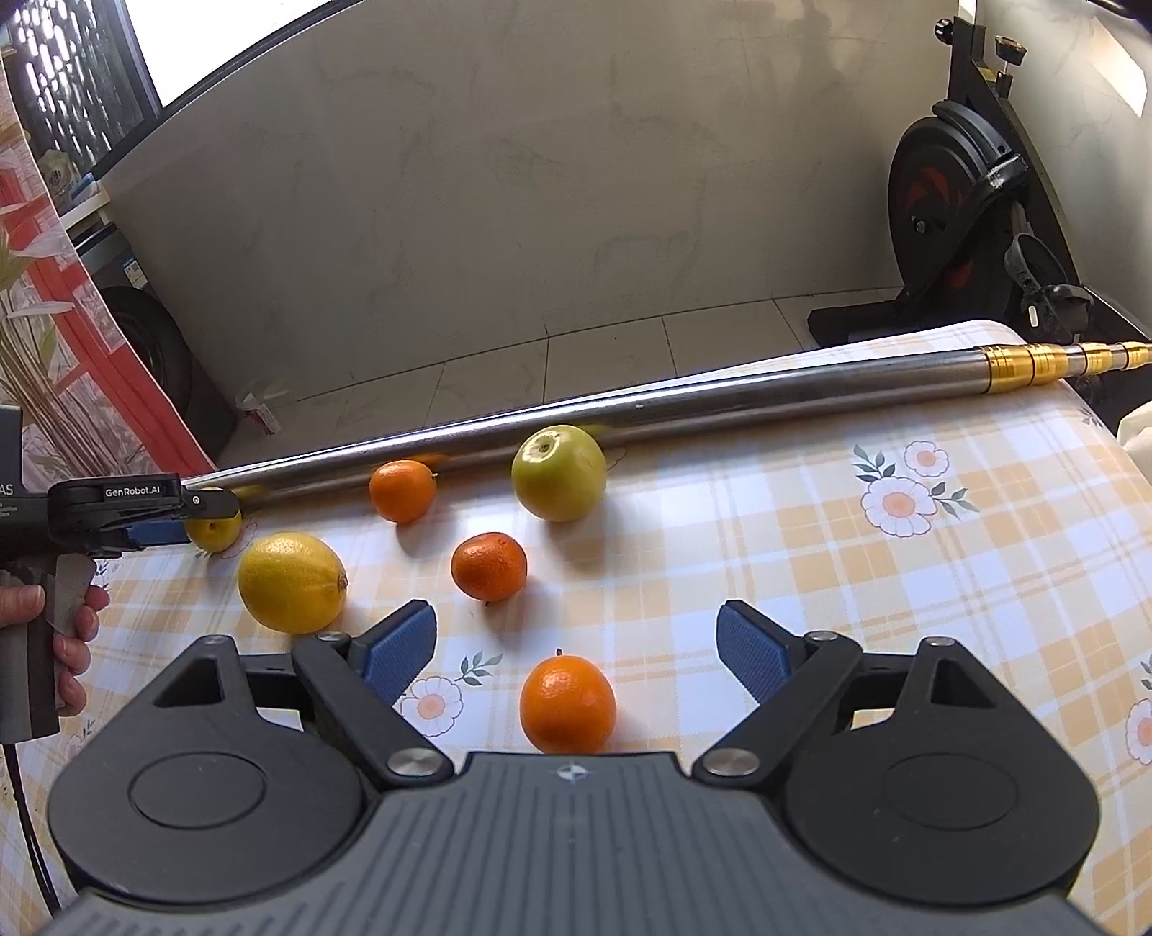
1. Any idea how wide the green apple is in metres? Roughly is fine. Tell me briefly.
About 0.05 m, judging by the image.
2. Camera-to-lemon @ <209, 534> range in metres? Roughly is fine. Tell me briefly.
Around 0.31 m.
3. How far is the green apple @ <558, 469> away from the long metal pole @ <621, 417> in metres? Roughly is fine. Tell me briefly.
0.06 m or so.
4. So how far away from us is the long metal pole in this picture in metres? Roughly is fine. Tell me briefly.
Close to 0.30 m.
